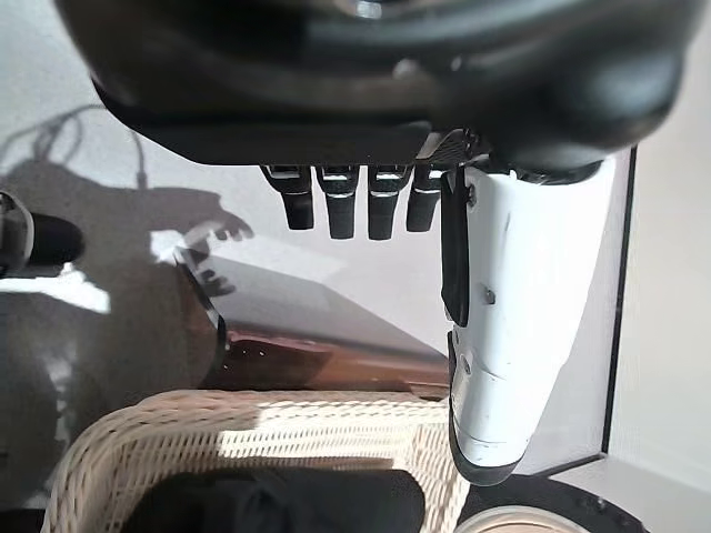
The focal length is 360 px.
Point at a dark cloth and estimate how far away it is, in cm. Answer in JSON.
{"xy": [256, 500], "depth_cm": 23.9}
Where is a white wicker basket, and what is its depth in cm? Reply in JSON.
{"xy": [411, 446], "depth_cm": 37.6}
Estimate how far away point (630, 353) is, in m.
1.373
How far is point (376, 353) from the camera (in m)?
0.361
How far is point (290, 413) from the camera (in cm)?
23.0
